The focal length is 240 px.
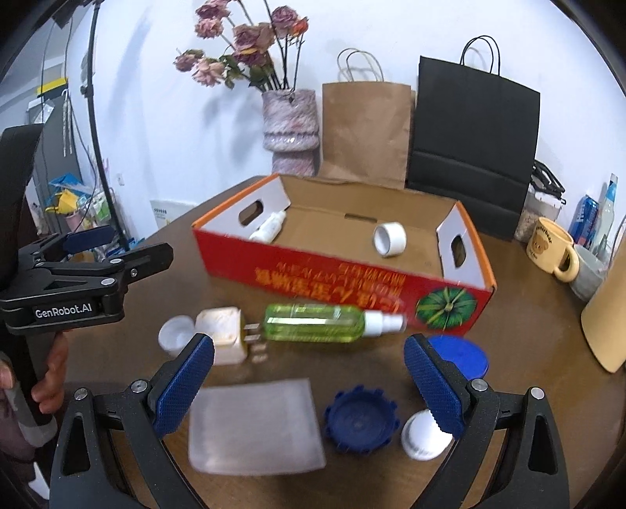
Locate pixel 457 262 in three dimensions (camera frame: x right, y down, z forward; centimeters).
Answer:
(18.4, -0.4, 25.8)

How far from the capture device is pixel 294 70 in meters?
0.457

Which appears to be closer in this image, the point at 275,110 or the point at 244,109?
the point at 275,110

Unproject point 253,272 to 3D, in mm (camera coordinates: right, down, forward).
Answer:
(-61, 7, 258)

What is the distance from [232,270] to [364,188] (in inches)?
9.86

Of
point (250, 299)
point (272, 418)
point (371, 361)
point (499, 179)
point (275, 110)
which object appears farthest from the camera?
point (275, 110)

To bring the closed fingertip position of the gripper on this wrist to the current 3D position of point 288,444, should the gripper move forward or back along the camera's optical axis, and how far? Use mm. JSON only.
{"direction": "back", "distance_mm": 19}

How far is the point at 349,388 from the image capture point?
17.8 cm

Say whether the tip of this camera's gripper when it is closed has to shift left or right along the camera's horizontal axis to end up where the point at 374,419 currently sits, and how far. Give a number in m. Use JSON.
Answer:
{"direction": "right", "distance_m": 0.047}

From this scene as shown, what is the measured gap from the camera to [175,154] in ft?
2.600

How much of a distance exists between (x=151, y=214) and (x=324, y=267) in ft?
4.232

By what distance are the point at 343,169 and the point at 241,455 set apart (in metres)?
0.538

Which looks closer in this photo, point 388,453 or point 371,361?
point 388,453

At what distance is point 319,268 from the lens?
21.8cm

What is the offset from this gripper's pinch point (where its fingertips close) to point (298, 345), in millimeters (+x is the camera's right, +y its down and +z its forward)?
(-11, 37, 84)

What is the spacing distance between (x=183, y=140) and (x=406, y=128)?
0.778 m

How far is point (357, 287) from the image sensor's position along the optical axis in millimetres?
216

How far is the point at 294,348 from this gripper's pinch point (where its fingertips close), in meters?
0.092

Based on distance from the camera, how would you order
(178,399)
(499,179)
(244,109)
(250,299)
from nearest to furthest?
(178,399), (250,299), (499,179), (244,109)

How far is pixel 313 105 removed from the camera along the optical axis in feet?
1.463

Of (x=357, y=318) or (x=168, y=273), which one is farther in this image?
(x=168, y=273)

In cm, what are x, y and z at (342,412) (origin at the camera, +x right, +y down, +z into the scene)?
(2.4, 10.6, 15.1)

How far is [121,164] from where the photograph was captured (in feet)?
3.307

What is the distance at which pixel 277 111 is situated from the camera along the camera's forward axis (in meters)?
0.431

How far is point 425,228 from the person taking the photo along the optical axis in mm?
376

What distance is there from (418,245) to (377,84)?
34.4 centimetres

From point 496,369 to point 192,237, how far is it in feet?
1.542
